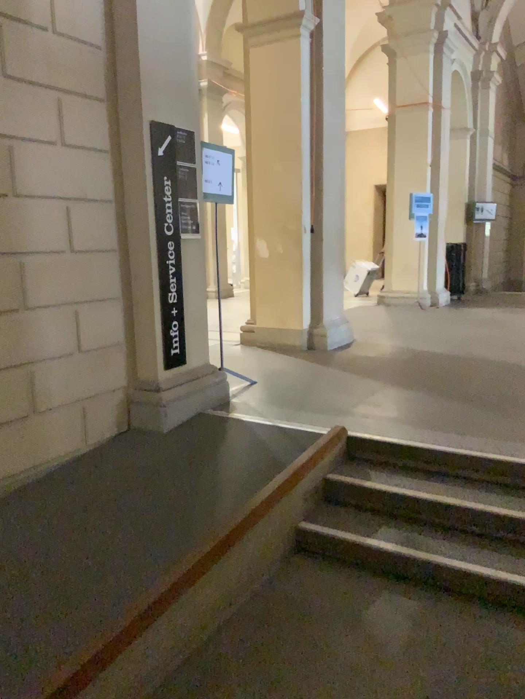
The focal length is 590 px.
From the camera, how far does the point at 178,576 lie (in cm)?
212

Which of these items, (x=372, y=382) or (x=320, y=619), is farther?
(x=372, y=382)

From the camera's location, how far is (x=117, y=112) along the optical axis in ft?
11.0

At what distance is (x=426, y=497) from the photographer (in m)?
2.87

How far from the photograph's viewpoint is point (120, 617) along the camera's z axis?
1910 millimetres

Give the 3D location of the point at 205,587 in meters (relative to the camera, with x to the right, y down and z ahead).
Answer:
(-0.23, 0.92, 2.25)

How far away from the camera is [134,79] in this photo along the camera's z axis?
10.9ft

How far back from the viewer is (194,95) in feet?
12.3

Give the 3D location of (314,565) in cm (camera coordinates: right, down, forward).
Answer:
(24, 103, 278)

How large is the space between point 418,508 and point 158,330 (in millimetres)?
1816

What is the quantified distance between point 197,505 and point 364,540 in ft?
2.59

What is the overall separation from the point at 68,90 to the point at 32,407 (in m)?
1.68

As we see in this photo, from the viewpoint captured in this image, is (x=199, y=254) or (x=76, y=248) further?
(x=199, y=254)

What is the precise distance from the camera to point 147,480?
299 centimetres

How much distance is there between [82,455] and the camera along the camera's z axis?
10.9 feet

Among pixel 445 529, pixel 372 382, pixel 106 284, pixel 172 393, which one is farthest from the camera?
pixel 372 382

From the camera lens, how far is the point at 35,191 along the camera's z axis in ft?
9.75

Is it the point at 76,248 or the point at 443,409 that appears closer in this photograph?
the point at 76,248

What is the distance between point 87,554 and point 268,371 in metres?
2.52

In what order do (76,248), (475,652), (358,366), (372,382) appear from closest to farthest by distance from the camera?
1. (475,652)
2. (76,248)
3. (372,382)
4. (358,366)

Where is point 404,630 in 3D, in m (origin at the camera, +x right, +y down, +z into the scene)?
(0.55, 1.11, 2.30)

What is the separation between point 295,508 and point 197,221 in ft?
6.50

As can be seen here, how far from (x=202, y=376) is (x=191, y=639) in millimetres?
2006
